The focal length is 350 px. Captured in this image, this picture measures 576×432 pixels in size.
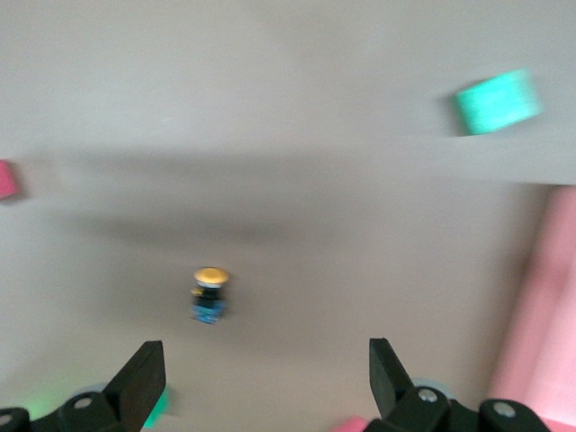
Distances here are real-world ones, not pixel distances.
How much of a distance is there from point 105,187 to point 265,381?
0.40m

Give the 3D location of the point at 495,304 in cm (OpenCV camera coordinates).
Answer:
(26.1, 11.1, 44.0)

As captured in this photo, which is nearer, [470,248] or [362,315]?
[470,248]

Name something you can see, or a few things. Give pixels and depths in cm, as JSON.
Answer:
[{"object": "button", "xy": [208, 295], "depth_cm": 51.6}]

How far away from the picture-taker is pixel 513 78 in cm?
34.0

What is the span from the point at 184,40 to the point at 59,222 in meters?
0.37

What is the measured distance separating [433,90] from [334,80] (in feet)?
0.39

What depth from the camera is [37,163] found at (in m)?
0.56

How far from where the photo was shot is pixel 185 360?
0.58 m

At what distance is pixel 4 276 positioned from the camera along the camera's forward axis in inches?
25.05

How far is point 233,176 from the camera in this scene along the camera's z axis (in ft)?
1.60

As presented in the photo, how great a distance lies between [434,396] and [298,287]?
40.5 centimetres

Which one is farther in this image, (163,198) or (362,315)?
(163,198)

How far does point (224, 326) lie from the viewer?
0.55 metres

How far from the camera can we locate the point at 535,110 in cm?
38.6

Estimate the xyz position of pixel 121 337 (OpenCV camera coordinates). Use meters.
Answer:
(-0.292, 0.208, 0.601)

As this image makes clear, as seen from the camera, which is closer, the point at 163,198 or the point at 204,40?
the point at 204,40

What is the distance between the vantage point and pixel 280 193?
478 mm
